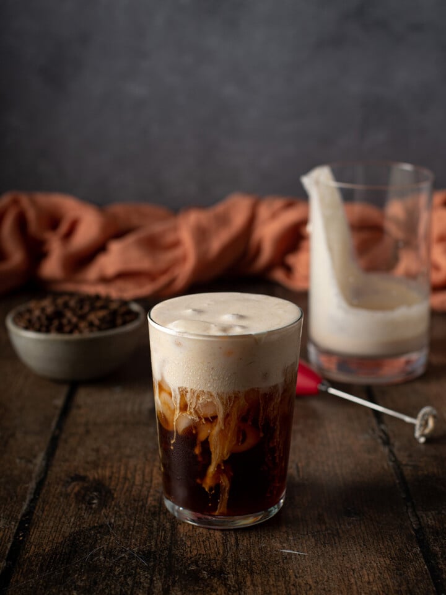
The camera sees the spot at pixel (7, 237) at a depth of 102.2 cm.
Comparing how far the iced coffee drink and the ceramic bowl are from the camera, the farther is the ceramic bowl.
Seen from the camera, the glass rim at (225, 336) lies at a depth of 57.7 cm.
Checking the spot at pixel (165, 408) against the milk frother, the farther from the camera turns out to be the milk frother.
